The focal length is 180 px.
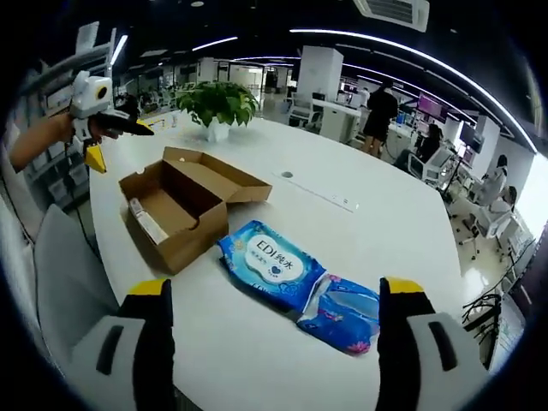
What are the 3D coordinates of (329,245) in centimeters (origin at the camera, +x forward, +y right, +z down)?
(38.1, 12.2, 9.6)

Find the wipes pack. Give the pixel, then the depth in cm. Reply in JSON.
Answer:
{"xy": [272, 265], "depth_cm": 29.3}

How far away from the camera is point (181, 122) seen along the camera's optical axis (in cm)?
111.5

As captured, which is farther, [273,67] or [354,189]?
[273,67]

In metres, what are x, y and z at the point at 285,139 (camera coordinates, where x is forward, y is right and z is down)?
(0.902, 0.058, -0.325)

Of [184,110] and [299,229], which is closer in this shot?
[299,229]

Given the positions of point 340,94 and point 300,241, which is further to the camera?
point 340,94

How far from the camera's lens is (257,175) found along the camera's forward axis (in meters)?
0.58

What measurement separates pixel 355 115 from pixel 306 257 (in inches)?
125.83

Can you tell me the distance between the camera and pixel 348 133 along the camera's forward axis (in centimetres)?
306.9

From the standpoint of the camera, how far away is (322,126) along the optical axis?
118.08 inches

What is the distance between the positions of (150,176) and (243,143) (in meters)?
0.48

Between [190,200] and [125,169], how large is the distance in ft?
1.51

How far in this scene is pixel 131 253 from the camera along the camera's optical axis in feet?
0.96

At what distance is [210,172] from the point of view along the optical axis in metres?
0.52

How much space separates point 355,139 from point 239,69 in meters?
5.41

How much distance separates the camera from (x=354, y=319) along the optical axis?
0.652 feet

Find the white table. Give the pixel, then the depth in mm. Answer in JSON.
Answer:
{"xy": [360, 231], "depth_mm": 423}

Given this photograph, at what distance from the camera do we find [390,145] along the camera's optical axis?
2.36m
